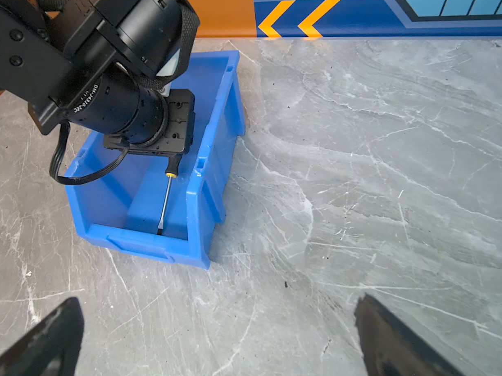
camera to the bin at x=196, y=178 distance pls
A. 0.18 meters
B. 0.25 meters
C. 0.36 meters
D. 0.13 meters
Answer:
B
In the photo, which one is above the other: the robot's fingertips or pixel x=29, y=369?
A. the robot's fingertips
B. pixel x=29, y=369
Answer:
A
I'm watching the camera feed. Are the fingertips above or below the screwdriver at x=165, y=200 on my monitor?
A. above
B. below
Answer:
B
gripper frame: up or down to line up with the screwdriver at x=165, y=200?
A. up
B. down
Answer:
B
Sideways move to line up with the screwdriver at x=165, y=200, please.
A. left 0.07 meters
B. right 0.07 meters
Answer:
A
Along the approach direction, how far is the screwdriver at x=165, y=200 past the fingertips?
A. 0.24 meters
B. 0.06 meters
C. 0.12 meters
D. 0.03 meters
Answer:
A
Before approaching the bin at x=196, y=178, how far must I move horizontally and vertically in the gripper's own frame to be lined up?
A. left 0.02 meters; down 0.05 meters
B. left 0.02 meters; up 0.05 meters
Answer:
A
